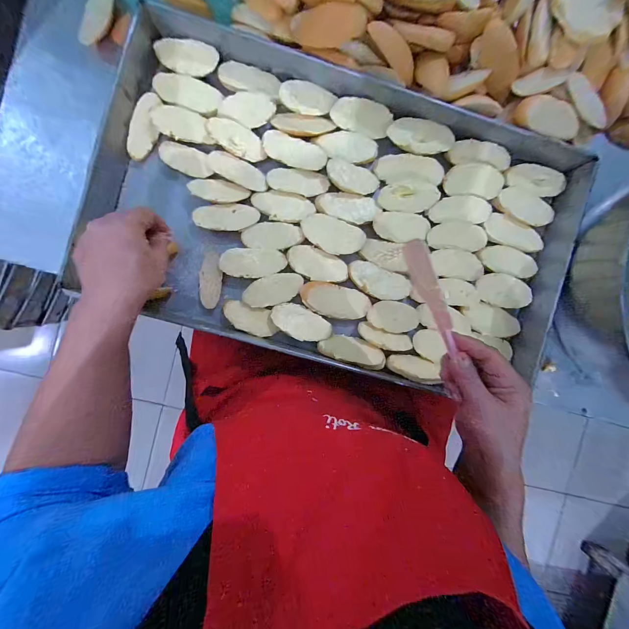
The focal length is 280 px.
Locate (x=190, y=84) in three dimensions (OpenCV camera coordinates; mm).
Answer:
(-162, -301, 362)

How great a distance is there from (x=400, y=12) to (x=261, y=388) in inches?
20.55

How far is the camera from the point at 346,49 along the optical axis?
0.345 m

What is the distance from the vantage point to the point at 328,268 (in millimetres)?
384

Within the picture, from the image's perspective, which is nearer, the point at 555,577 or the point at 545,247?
the point at 545,247

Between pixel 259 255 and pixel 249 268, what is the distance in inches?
0.91

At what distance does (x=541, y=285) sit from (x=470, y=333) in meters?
0.119

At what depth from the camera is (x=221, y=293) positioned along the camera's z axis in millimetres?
379

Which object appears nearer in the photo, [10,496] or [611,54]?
[10,496]

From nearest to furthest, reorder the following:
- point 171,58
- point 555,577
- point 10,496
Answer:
1. point 10,496
2. point 171,58
3. point 555,577

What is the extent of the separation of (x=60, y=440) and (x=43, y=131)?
1.343 feet

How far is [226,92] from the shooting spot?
36.5cm

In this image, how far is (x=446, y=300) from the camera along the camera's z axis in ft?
1.273

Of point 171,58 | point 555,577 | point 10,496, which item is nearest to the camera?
point 10,496

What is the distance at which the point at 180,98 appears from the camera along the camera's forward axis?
1.188ft

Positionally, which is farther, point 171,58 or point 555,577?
point 555,577

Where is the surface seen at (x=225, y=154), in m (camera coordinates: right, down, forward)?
(-0.119, -0.214, 0.370)

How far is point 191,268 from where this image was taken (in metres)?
0.388

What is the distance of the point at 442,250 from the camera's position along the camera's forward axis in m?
0.390

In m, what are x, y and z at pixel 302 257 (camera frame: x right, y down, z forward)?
(-0.017, -0.078, 0.382)

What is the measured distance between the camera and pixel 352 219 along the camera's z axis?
14.96 inches

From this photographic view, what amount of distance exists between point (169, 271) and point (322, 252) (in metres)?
0.210

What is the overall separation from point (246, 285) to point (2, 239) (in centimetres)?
35.2
